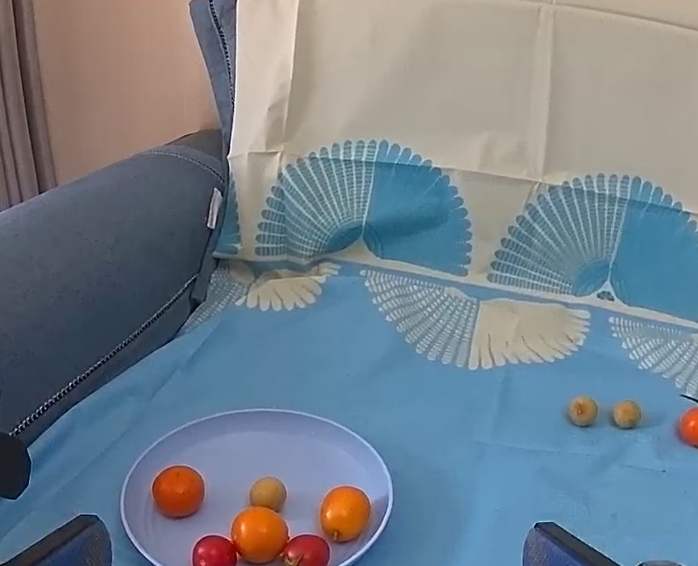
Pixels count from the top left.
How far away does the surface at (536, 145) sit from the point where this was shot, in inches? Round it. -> 28 in
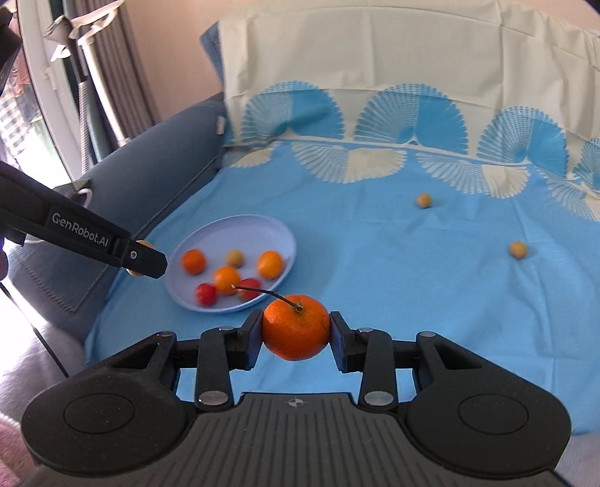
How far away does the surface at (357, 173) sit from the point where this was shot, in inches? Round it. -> 21 in
